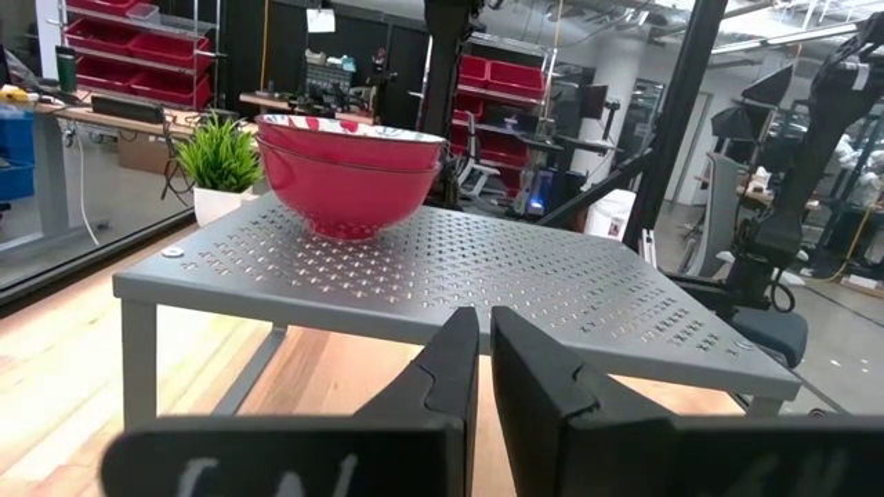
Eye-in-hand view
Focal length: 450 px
How far should the hand move laterally to line up with the red bowl at (351, 199)? No need to be exact.
left 63 mm
If we only count the gripper's forward direction, how far is the red bowl at (351, 199) from the fingertips? No need to be exact.
~147 mm
